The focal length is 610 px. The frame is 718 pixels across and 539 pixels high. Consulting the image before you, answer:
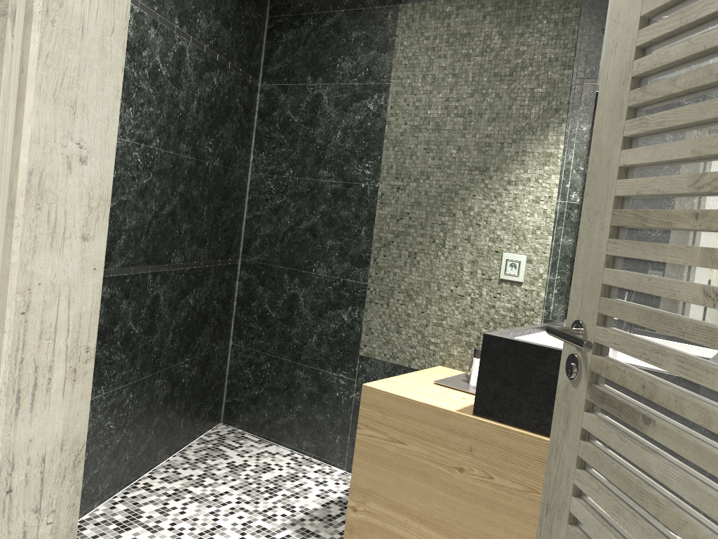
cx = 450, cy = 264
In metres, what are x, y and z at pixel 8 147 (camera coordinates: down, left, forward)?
(-0.12, 0.47, 0.65)

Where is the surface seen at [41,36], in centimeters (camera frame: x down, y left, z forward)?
(-24, 43, 65)

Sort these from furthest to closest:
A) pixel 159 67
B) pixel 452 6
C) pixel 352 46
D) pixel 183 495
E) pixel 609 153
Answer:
1. pixel 352 46
2. pixel 452 6
3. pixel 183 495
4. pixel 159 67
5. pixel 609 153

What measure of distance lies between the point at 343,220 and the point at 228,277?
881 millimetres

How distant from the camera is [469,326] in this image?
10.1 feet

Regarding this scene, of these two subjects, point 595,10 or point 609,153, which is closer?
point 609,153

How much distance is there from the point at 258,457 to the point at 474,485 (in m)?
1.70

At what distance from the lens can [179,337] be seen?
10.7ft

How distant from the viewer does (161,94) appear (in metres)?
2.80

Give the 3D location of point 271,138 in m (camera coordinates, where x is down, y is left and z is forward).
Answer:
(-0.79, 1.12, 3.82)

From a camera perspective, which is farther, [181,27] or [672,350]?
[181,27]

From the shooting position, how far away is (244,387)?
12.8 feet

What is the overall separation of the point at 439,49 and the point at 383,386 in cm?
177

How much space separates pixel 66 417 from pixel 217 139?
289 cm

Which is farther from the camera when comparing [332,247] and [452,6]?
[332,247]

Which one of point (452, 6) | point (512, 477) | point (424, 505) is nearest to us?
point (512, 477)

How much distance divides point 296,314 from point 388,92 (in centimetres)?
141

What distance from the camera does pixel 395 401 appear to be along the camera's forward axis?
8.31ft

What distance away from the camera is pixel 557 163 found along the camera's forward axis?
287 centimetres

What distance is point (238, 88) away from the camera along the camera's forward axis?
141 inches

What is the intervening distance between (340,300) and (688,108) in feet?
8.69

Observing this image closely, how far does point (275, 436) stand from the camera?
3.75 metres

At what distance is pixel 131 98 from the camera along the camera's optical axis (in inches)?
102
